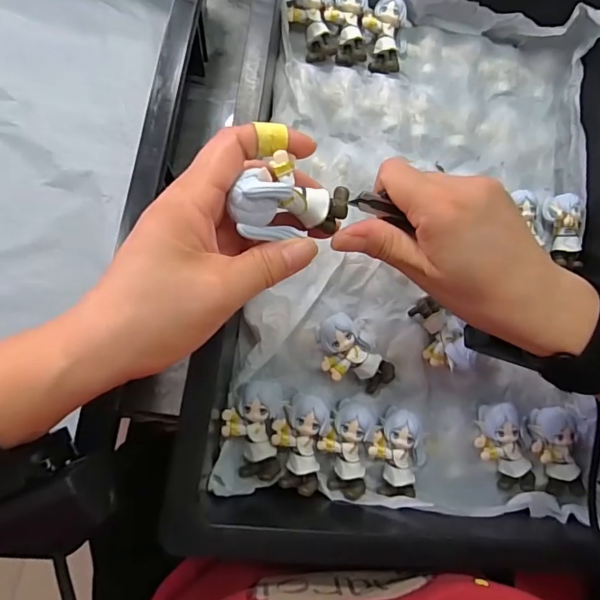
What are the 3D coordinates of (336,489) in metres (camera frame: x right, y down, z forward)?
(0.029, 0.130, 0.320)

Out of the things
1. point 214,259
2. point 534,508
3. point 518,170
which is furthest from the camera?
point 518,170

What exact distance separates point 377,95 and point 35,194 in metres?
0.28

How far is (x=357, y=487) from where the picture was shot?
316mm

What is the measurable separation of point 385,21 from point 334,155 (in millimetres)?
128

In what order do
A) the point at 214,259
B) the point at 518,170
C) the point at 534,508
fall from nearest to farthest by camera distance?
1. the point at 214,259
2. the point at 534,508
3. the point at 518,170

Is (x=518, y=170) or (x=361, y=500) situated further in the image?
(x=518, y=170)

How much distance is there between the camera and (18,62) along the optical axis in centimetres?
36.6

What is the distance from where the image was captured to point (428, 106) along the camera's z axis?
37.6cm

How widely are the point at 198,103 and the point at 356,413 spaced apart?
0.28 metres

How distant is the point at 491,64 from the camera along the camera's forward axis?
38.7cm

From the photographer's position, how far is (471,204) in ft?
0.70

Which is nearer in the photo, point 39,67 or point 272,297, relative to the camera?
point 272,297

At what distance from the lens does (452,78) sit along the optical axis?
38.0cm

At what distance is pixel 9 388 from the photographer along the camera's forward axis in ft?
0.60

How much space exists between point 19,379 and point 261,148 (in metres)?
0.13

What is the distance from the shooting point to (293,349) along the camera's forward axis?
1.092 feet

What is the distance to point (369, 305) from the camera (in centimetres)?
34.2

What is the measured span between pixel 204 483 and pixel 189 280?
164mm

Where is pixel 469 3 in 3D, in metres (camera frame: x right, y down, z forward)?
(0.151, -0.260, 0.366)

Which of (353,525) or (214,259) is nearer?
(214,259)

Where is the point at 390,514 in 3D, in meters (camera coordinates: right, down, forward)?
(0.063, 0.142, 0.304)

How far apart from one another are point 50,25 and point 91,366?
1.080 feet
